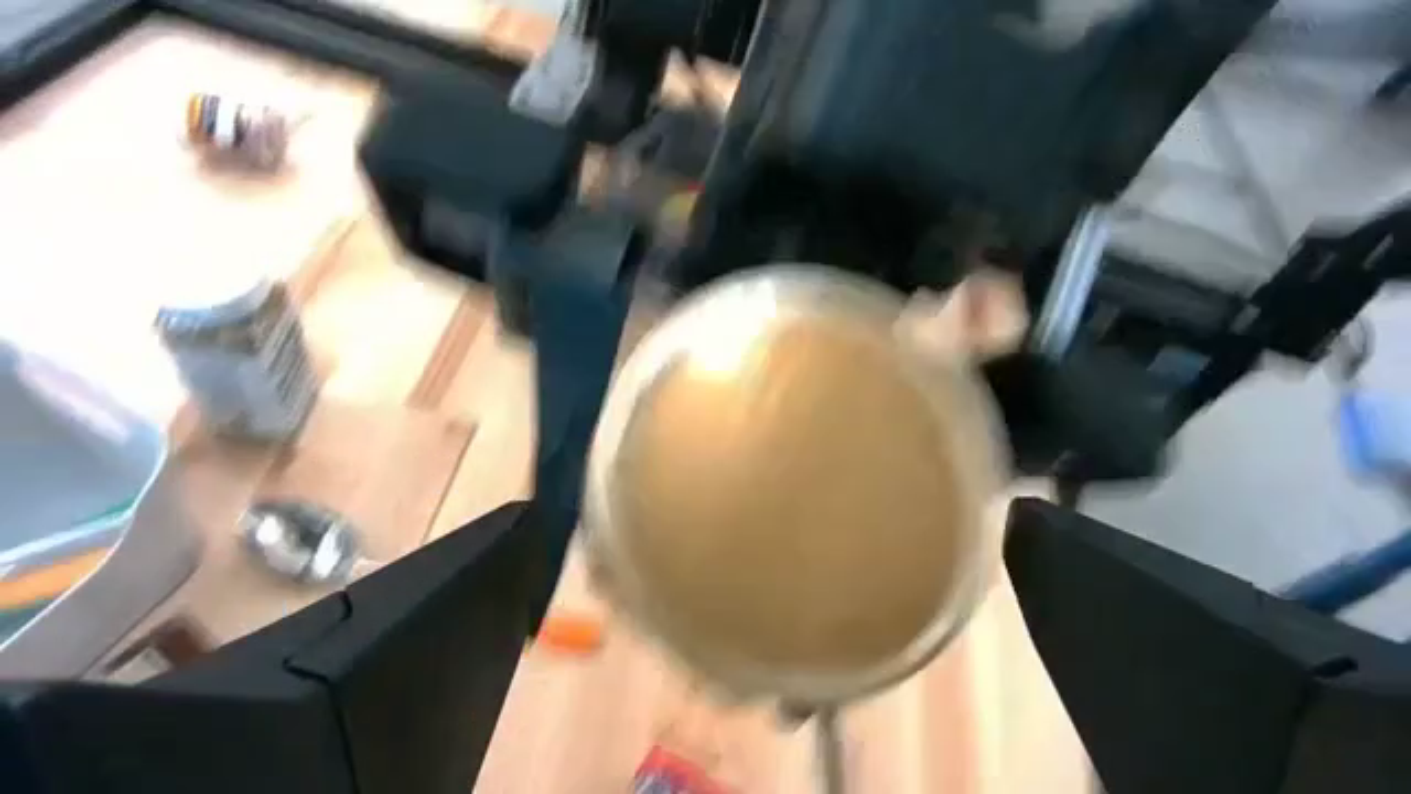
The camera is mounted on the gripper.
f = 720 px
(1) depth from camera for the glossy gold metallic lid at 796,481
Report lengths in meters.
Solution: 0.100
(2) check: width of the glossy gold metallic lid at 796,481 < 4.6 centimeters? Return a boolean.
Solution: False
